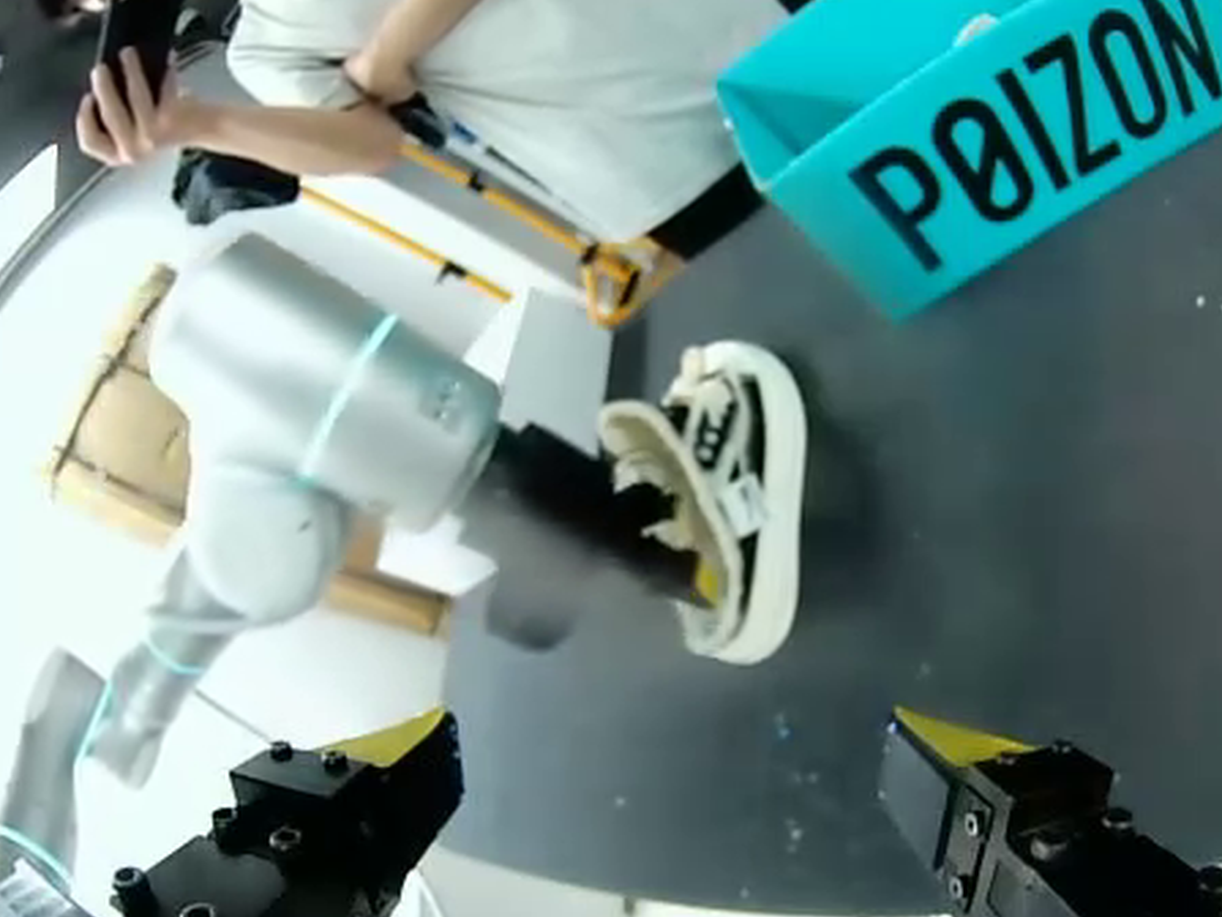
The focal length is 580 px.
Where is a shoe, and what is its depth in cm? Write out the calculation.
Pixel: (724, 438)
Edges: (679, 372), (790, 624)
Size in pixels = √((790 − 679)² + (624 − 372)²) = 275 px
Real size ≈ 20.3 cm
Depth = focal length × real size / size in pixels = 580 × 20.3 / 275 = 42.8 cm
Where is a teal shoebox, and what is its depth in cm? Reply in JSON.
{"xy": [926, 151], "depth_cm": 27.1}
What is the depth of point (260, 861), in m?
0.05
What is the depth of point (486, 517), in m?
0.29
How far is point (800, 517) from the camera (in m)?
0.41
